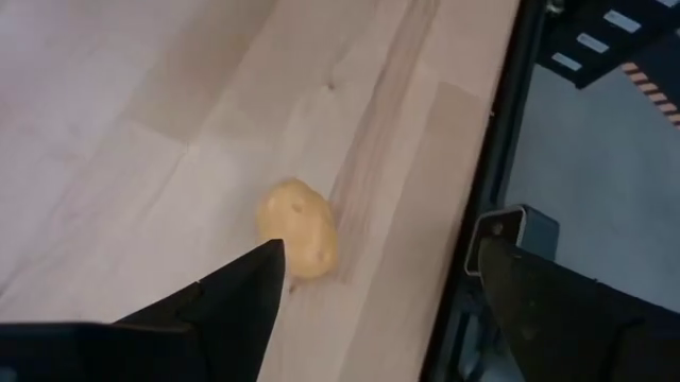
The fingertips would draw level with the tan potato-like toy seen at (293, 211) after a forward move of 0.077 m.
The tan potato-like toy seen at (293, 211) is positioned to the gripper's left.
